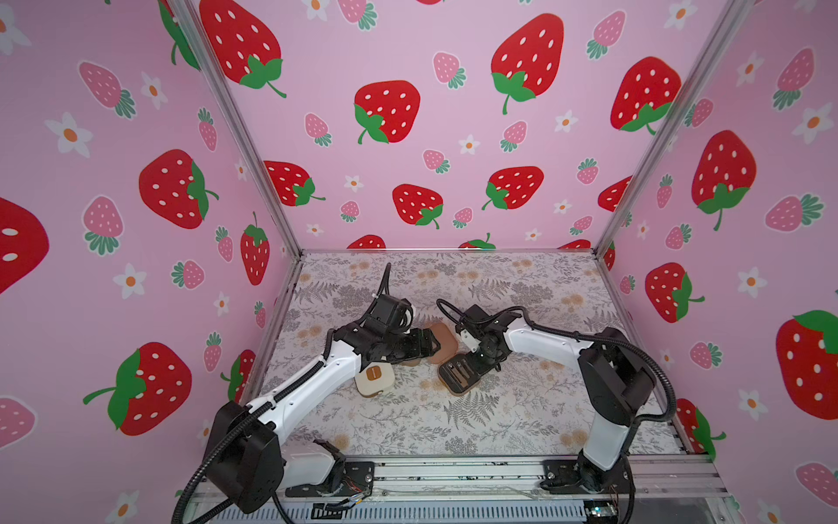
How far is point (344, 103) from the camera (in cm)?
89.1
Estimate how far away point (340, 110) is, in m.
0.881
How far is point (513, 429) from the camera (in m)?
0.830
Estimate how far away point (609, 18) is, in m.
0.725
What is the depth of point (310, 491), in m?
0.734
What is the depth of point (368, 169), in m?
1.014
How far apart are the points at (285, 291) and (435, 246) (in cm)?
58.6
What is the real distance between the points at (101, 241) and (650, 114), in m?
1.273
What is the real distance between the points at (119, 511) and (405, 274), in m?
0.868
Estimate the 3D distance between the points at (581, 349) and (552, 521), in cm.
46.1
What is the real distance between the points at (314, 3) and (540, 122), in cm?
62.1
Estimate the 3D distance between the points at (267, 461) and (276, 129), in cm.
86.4
